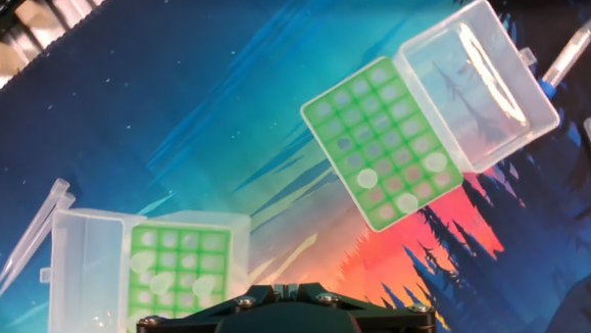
camera to pixel (424, 162) distance pls
(in millimeters) Answer in JSON. Answer: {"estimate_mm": 380}
Quick one: depth of pixel (301, 196), in millimeters? Answer in JSON. Answer: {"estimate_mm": 521}
what is distance of pixel (35, 162) to the camera
(in millimeters) Answer in JSON. Answer: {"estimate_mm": 539}
Work out how far pixel (437, 54) is from the camera's viewpoint. (in millimeters) Answer in JSON. Answer: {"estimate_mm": 508}
Pixel (513, 259): less than 1300 mm from camera? Answer in JSON. Answer: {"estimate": true}
How far from the camera would you say pixel (434, 112) is, in millimeters? Answer in JSON. Answer: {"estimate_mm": 389}
how far is pixel (513, 259) from pixel (35, 162) in real life
(in millimeters) Answer in JSON. Answer: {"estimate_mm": 555}
what is distance of pixel (376, 6) to the camera
(in millimeters) Answer in JSON. Answer: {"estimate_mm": 510}
